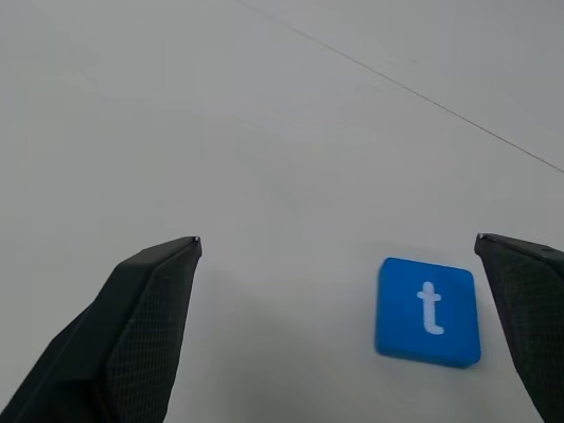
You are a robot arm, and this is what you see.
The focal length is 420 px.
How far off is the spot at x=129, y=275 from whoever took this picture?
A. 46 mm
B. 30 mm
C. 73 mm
C.
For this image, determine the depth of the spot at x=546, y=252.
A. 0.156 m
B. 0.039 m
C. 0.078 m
C.
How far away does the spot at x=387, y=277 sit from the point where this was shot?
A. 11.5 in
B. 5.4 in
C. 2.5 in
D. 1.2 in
B.
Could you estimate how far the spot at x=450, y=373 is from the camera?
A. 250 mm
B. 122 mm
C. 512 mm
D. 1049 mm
B.
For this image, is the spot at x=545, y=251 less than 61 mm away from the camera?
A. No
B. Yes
A.
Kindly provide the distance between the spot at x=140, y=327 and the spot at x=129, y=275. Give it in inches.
0.4 in
